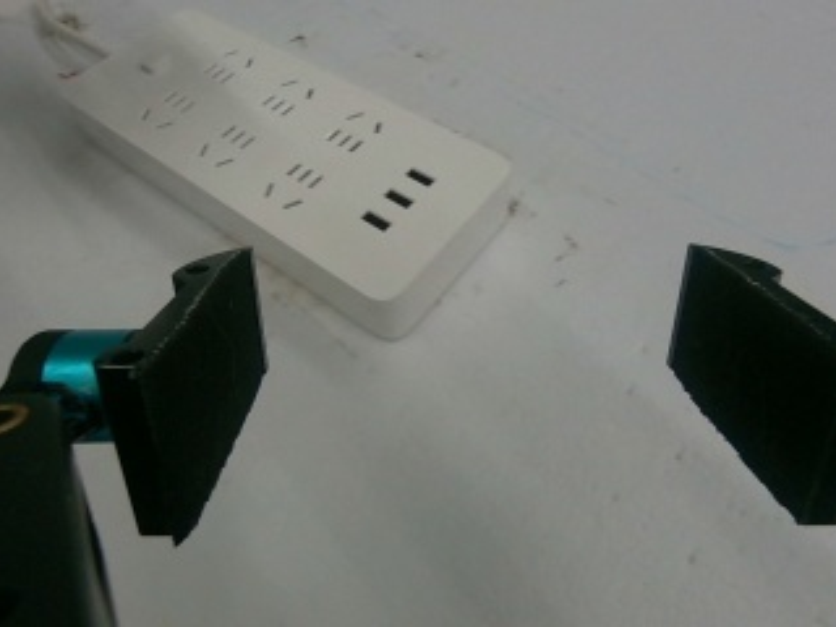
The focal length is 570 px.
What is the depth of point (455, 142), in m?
0.240
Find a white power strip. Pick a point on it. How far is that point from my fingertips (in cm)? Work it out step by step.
Where the fingertips would meet: pixel (467, 346), depth ≈ 11.2 cm
White power strip: pixel (340, 184), depth ≈ 23.2 cm
Forward = object depth - fingertip depth = 23.2 - 11.2 = 12.0 cm
Right of the fingertips ≈ -4.2 cm
Down from the fingertips ≈ -5.9 cm
Straight-line distance = √(forward² + right² + down²) = √(12.0² + (-4.2)² + (-5.9)²) = 14.0 cm
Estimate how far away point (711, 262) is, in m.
0.100
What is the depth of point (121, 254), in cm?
25.9
